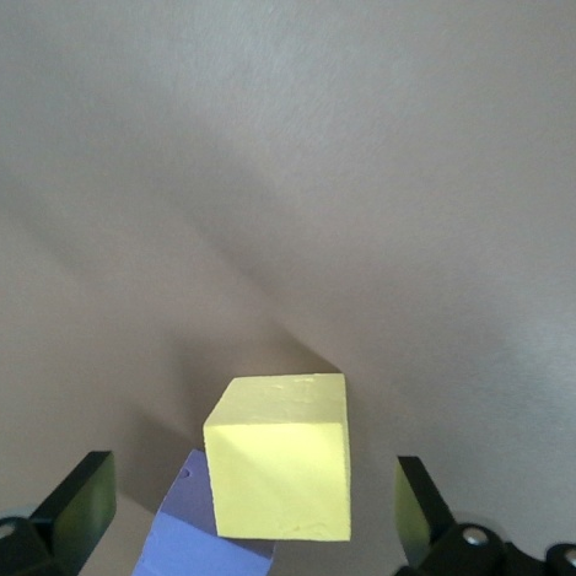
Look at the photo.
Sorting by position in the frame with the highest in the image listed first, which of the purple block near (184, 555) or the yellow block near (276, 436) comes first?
The yellow block

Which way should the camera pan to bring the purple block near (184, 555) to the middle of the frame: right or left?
Left

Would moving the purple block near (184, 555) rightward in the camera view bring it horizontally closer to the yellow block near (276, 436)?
Yes

